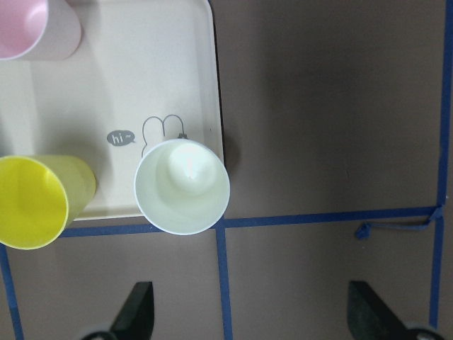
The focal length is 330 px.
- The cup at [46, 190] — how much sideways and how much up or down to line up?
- 19.0 centimetres to the left, then 2.1 centimetres up
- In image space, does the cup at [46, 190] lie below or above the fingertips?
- above
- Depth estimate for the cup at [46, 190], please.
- 31.7 centimetres
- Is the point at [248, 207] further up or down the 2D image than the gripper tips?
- up
